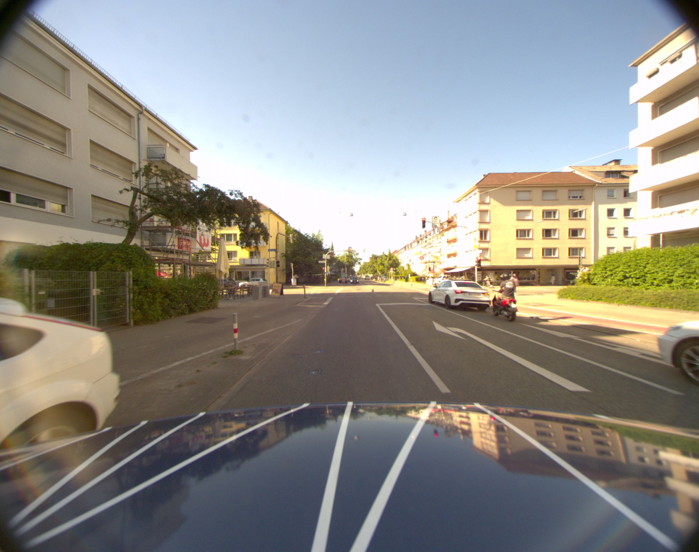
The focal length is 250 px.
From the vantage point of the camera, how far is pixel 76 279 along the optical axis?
24.1 feet

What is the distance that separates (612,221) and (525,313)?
130ft

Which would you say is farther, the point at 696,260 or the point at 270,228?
the point at 270,228

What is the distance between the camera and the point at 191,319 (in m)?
9.03

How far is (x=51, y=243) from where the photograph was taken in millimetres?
10972

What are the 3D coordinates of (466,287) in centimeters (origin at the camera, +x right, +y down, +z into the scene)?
(517, 51, 1082)

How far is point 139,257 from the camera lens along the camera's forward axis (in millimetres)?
7718

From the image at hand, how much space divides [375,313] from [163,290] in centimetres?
768

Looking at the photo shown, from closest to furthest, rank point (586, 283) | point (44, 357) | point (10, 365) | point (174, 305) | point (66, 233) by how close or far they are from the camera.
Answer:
point (10, 365) < point (44, 357) < point (174, 305) < point (66, 233) < point (586, 283)

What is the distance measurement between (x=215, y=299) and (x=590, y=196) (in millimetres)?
48748

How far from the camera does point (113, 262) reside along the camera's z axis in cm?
726

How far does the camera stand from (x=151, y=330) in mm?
7173

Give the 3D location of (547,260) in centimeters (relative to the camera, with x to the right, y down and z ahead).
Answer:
(2853, -215, 3542)

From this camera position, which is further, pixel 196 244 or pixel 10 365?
pixel 196 244

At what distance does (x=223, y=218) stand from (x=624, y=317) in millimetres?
16237

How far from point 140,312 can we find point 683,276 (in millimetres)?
21240

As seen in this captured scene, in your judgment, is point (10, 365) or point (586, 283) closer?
point (10, 365)

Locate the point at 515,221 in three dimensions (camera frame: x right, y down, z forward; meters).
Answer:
(23.80, -7.84, 35.48)

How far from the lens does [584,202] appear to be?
3532 cm

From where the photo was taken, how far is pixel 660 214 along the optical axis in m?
13.9

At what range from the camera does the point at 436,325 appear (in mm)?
7757

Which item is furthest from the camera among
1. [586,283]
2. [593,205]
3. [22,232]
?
[593,205]

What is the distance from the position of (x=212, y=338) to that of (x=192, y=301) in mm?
3700
